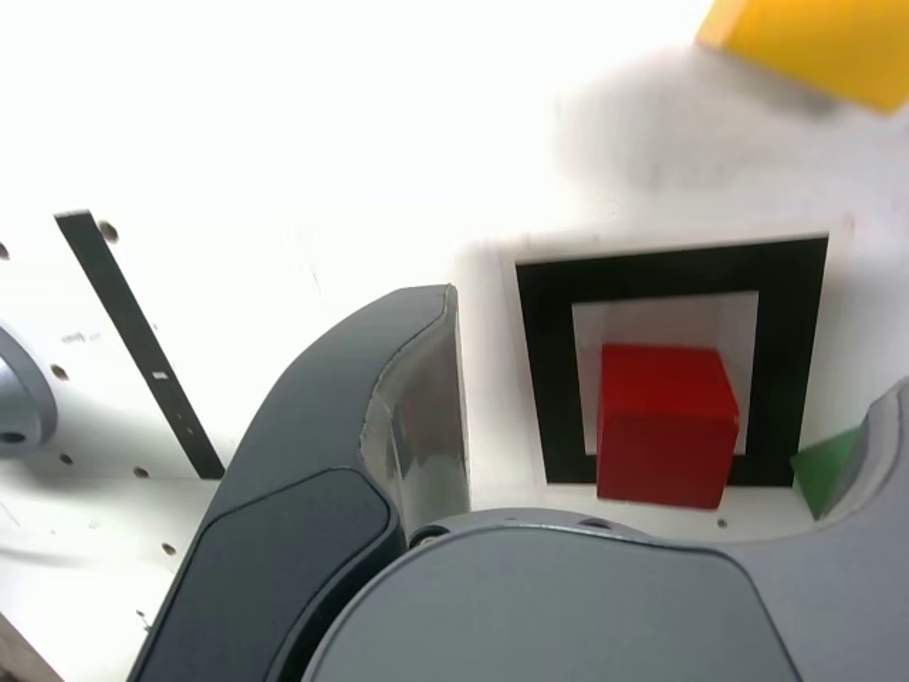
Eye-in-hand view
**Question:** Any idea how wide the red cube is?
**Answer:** About 0.040 m, judging by the image.

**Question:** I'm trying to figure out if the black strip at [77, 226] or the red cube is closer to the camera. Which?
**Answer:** the red cube

